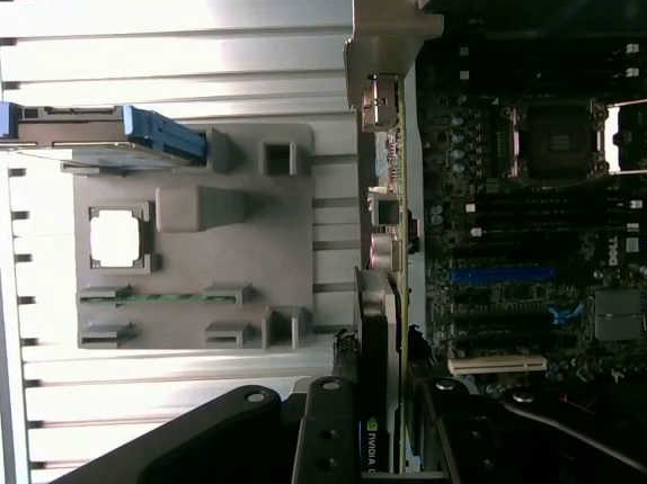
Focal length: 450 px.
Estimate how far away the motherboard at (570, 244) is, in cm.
40.7
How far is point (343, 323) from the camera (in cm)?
42.0
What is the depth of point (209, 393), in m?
0.420
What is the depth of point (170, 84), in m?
0.410
